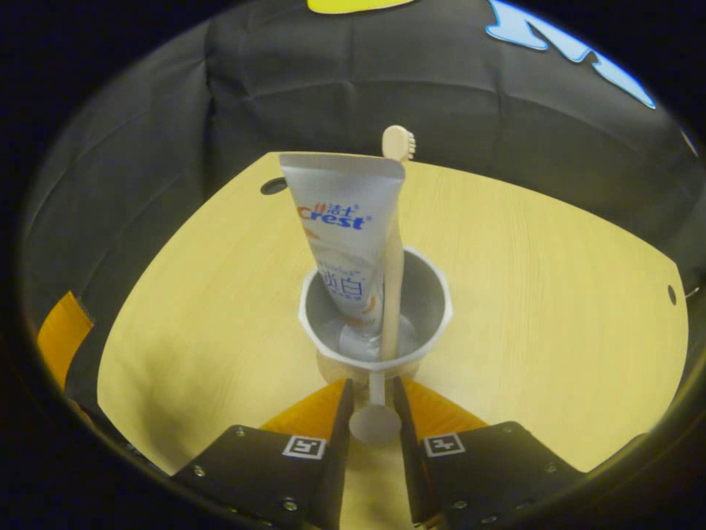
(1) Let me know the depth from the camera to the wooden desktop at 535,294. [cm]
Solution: 22.8
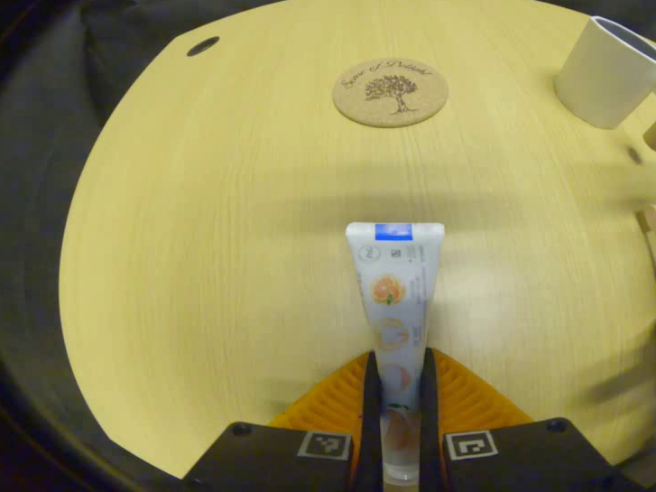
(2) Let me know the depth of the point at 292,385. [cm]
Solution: 16.9
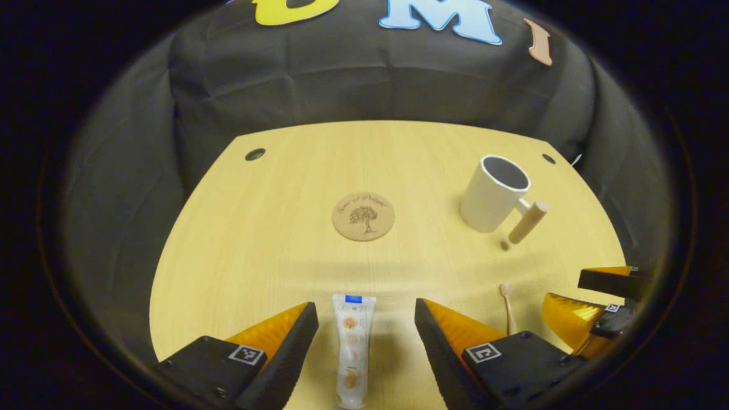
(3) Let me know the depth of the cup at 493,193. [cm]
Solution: 24.0
